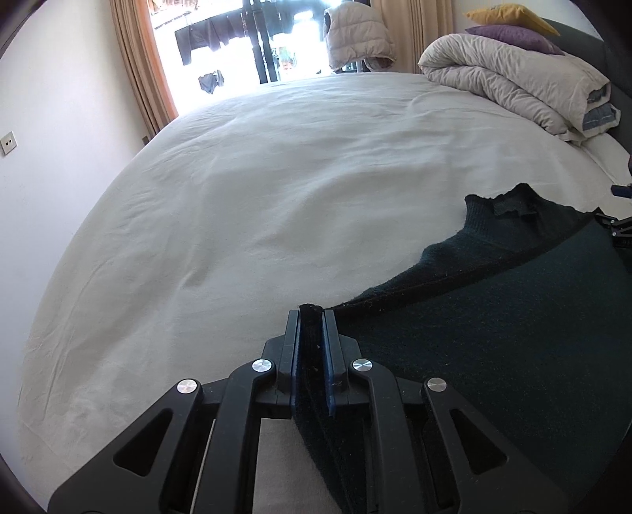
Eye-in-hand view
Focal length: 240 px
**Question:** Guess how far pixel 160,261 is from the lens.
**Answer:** about 21.4 cm

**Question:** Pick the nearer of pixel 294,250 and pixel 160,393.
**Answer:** pixel 160,393

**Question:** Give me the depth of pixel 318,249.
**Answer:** about 20.4 cm

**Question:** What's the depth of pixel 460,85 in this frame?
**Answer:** about 74.6 cm

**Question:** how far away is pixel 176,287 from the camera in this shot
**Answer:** about 19.1 cm

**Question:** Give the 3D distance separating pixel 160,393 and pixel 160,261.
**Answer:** about 13.4 cm

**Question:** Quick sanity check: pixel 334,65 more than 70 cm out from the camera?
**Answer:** yes

